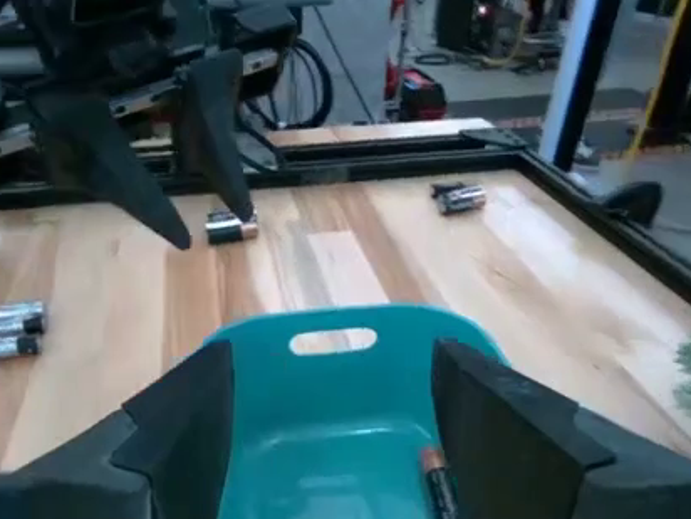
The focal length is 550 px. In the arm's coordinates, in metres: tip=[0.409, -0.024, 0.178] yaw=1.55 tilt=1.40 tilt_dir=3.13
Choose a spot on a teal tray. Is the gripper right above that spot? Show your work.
Teal tray: pixel (327, 511)
Where the gripper would land: below the image
Error right in the image ≈ 0.012 m
Error up in the image ≈ 0.092 m
Image right, in the arm's axes = (cos(yaw), sin(yaw)) = (cos(1.55), sin(1.55)) = (0.021, 1.000)
Image up, in the arm's axes = (-sin(yaw), cos(yaw)) = (-1.000, 0.021)
Move = error right × image right + error up × image up = 0.012 × (0.021, 1.000) + 0.092 × (-1.000, 0.021) = (-0.092, 0.014) m
New position = tip + move = (0.409, -0.024) + (-0.092, 0.014) = (0.317, -0.010) m
Length of the move = √((-0.092)² + 0.014²) = 0.093 m
Lined up (within 0.02 m)? 0.093 ≥ 0.02, so no
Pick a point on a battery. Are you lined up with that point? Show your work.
Battery: pixel (7, 346)
Where the gripper would land: below the image
Error right in the image ≈ -0.201 m
Error up in the image ≈ 0.213 m
Image right, in the arm's axes = (cos(yaw), sin(yaw)) = (cos(1.55), sin(1.55)) = (0.021, 1.000)
Image up, in the arm's axes = (-sin(yaw), cos(yaw)) = (-1.000, 0.021)
Move = error right × image right + error up × image up = -0.201 × (0.021, 1.000) + 0.213 × (-1.000, 0.021) = (-0.217, -0.197) m
New position = tip + move = (0.409, -0.024) + (-0.217, -0.197) = (0.192, -0.221) m
Length of the move = √((-0.217)² + (-0.197)²) = 0.293 m
Lined up (within 0.02 m)? 0.293 ≥ 0.02, so no
